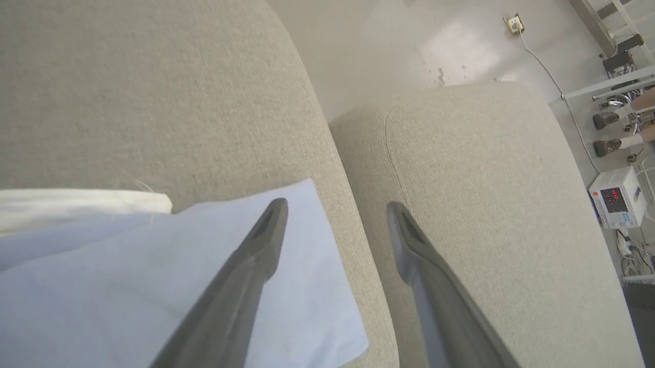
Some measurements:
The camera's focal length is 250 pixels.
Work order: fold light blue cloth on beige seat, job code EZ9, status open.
Q: Depth reading at the surface at (60, 109) (metres)? Digits only.
A: 0.155
Q: Work out whether the surface at (224, 143) or the spot at pixel (128, 276) is the more distant one.
A: surface at (224, 143)
Q: From this vantage point, how far off is the surface at (190, 220) (metres)? Digits only.
A: 0.172
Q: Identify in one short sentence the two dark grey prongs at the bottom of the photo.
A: They are the fingers of a gripper.
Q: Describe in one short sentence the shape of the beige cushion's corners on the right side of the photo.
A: The cushion's corners are rounded.
Q: Find the distance between the surface at (219, 70) and the camera. Use metres. Digits only.
A: 0.216
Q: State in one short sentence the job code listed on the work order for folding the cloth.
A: The job code is EZ9.
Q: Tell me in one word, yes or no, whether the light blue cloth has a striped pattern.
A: No
